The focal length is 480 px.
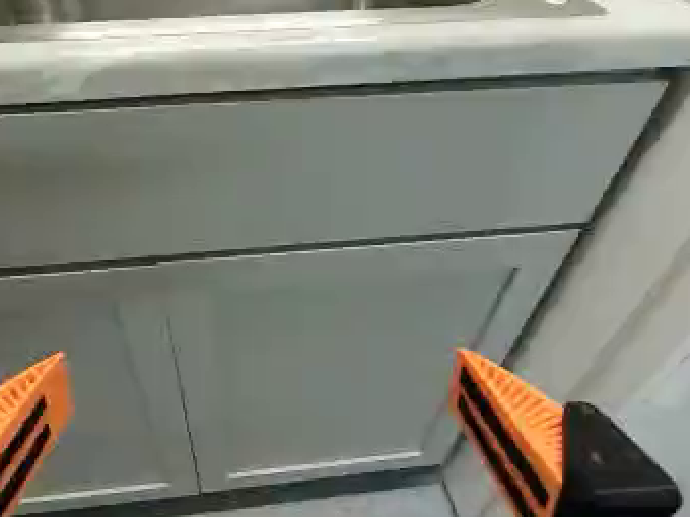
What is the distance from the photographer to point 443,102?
1.454 ft

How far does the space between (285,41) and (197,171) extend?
13.8cm

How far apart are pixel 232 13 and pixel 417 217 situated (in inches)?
18.65

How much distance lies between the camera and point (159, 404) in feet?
2.319

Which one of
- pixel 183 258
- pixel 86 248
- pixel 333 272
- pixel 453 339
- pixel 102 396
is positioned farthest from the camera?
pixel 453 339

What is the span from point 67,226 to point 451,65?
367 millimetres

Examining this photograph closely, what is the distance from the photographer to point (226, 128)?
402 mm

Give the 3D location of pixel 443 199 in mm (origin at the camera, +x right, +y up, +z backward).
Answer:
(100, 61, -538)

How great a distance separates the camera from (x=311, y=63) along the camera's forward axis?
0.372 m

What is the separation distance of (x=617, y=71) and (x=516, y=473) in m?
0.439

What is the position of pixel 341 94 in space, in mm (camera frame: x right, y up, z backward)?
(-4, 136, -409)

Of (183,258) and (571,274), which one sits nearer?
(183,258)

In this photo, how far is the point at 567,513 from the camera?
0.411 ft

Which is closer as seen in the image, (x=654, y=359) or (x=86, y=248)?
(x=86, y=248)

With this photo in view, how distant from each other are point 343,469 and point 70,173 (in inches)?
29.56

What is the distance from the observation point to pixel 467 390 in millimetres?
179

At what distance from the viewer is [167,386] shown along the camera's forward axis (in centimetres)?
67.7

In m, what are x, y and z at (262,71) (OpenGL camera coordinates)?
(-0.063, 0.142, -0.365)

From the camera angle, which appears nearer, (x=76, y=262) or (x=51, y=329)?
(x=76, y=262)

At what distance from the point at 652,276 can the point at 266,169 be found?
1.393ft

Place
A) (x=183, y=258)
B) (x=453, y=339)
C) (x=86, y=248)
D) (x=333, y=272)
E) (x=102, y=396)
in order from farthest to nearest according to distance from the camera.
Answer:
(x=453, y=339)
(x=102, y=396)
(x=333, y=272)
(x=183, y=258)
(x=86, y=248)

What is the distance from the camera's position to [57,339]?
1.788ft

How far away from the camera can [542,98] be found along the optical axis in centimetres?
46.9
